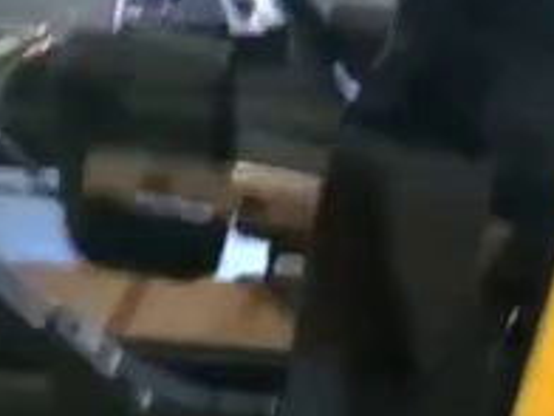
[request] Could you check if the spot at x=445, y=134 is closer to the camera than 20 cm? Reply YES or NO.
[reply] YES
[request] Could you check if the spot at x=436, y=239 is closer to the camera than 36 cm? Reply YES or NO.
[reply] YES
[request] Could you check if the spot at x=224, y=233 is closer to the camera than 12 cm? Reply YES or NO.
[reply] NO
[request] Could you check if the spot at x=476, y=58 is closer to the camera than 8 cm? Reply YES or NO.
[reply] NO
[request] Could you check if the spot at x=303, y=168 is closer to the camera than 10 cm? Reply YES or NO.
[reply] NO
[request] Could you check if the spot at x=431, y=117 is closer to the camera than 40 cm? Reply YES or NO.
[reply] YES
